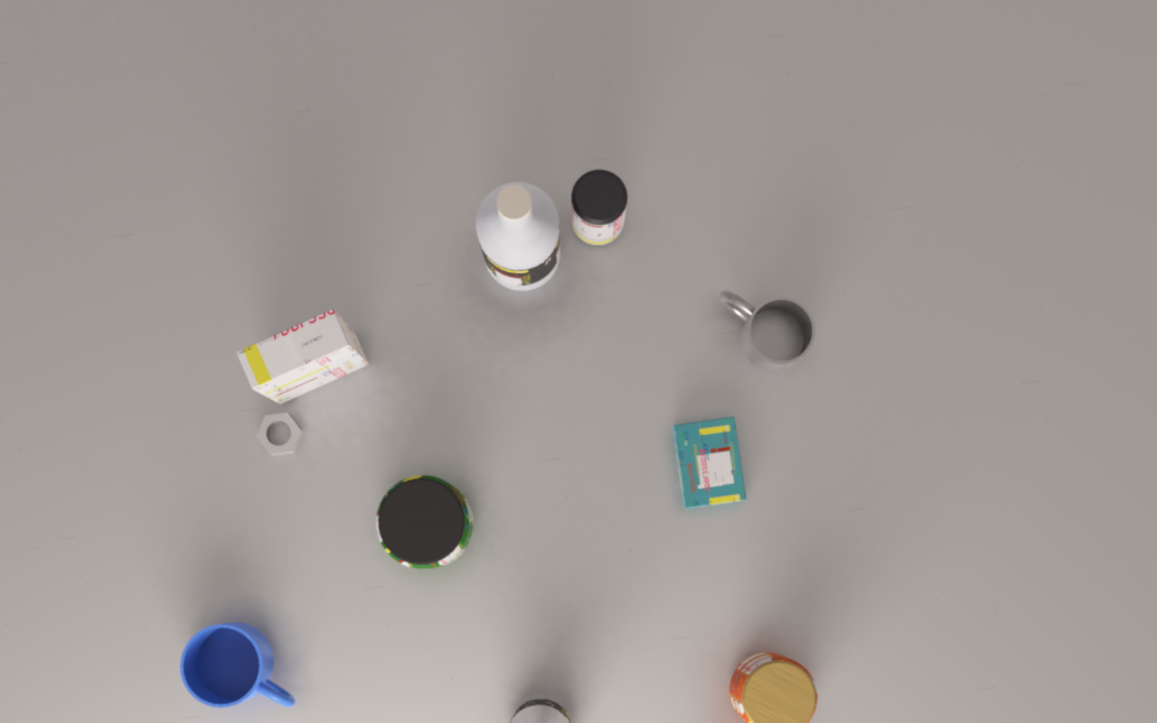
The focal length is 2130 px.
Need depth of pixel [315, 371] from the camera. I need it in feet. 6.5 ft.
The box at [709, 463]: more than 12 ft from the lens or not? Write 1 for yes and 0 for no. 0
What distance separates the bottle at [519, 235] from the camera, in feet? 6.2 ft.
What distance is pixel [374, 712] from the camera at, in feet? 6.8 ft.
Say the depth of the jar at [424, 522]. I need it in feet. 6.5 ft.
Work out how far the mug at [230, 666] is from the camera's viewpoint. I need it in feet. 6.8 ft.
